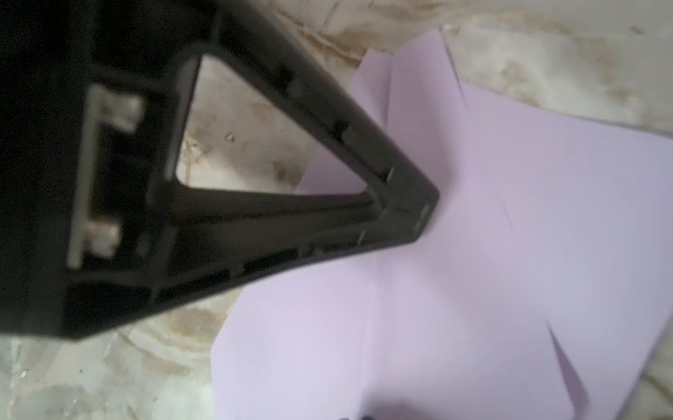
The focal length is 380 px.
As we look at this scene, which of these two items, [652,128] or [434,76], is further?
[434,76]

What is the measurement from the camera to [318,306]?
0.360 feet

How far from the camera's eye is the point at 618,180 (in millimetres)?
84

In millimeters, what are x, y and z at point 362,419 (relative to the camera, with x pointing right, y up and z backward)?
(6, -47, -91)

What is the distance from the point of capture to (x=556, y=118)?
93mm

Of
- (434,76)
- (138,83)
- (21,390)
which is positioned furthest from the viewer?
(21,390)

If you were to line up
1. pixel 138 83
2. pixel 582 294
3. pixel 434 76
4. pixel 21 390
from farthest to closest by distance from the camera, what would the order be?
pixel 21 390, pixel 434 76, pixel 582 294, pixel 138 83

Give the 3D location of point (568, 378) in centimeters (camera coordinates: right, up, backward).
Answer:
(5.1, -3.5, -8.0)

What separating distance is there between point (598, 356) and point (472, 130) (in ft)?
0.190

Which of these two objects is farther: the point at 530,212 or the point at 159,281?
the point at 530,212

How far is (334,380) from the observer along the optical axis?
103mm

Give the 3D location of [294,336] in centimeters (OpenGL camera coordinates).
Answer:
(-1.2, -3.5, -11.1)

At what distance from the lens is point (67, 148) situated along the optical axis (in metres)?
0.053

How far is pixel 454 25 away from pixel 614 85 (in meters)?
0.044

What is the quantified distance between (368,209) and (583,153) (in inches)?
2.08

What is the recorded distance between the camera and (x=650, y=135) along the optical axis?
0.083 meters

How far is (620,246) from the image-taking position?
8.1 cm

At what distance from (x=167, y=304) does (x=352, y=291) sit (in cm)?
4.9

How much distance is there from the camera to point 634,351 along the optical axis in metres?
0.076

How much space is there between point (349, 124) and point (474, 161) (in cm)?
4.2

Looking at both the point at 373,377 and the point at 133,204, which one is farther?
the point at 373,377

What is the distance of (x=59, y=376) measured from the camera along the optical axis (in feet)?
0.495

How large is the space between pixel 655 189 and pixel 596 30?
4.0 cm
